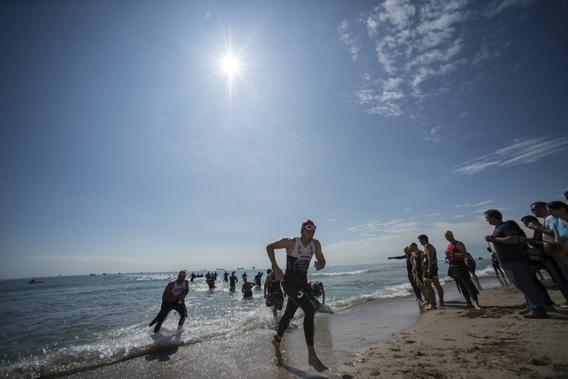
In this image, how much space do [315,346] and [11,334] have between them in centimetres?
1107

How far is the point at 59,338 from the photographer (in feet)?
24.3

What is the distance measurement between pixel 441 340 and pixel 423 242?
12.7 feet

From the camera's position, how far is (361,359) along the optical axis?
3898 millimetres

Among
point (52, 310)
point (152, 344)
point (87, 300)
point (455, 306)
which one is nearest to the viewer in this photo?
point (152, 344)

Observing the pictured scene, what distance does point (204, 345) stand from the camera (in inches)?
222

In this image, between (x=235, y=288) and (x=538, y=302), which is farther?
(x=235, y=288)

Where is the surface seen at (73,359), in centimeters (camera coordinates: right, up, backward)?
(-468, -378, -507)

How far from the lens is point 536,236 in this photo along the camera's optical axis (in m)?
6.24

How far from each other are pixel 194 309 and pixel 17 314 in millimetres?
10723

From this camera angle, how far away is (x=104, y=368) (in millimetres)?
4617

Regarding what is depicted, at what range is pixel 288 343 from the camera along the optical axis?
5.24m

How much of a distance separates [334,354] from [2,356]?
329 inches

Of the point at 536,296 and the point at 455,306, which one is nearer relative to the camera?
the point at 536,296

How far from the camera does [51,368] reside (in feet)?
15.4

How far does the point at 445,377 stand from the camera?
2.86 meters

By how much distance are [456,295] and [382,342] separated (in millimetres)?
9345

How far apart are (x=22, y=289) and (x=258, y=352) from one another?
207 feet

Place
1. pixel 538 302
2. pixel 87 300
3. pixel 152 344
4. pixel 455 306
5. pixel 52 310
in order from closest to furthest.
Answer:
pixel 538 302 < pixel 152 344 < pixel 455 306 < pixel 52 310 < pixel 87 300

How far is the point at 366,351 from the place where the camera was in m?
4.35

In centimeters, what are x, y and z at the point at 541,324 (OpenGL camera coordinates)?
(479, -250, -423)

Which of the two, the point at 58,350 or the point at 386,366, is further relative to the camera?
the point at 58,350

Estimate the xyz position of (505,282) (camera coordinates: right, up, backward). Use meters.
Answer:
(13.99, -5.87, -14.33)
